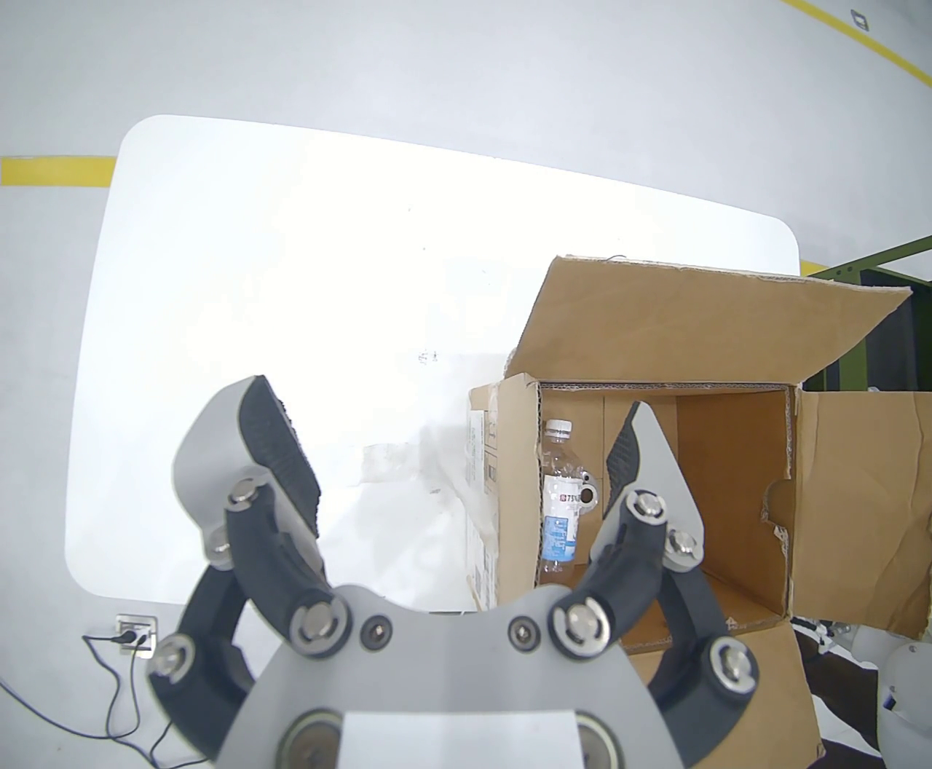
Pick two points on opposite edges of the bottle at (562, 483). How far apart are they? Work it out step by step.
True span ≈ 17.5 cm
Edges: (560, 573), (564, 420)
Span in the image = √((564 − 560)² + (573 − 420)²) = 153 px
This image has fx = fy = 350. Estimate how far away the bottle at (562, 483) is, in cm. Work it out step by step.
Distance from the camera = focal length × true span / span in the image = 350 × 17.5 / 153 = 40.0 cm
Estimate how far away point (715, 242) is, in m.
0.51
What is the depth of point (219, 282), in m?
0.41
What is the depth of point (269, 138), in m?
0.42
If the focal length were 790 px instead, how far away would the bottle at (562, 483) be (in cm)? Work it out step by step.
Distance from the camera = focal length × true span / span in the image = 790 × 17.5 / 153 = 90.4 cm
